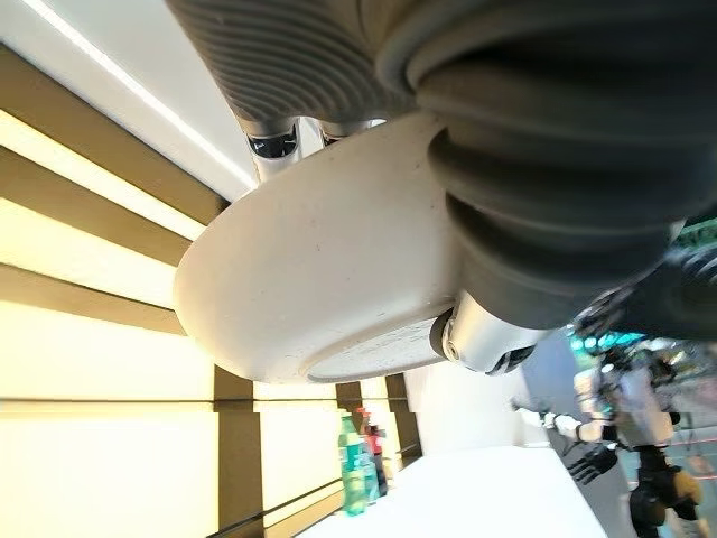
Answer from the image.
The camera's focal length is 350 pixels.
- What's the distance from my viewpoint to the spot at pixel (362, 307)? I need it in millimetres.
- The depth is 104 mm.
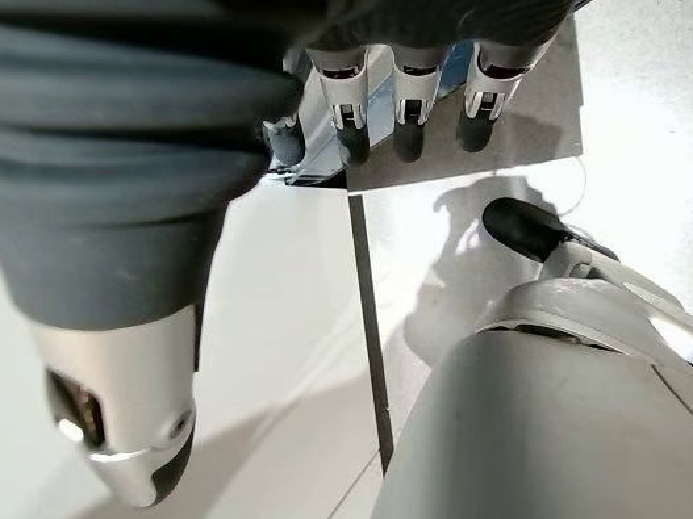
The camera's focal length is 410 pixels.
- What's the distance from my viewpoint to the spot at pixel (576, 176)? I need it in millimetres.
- The depth is 613 mm.
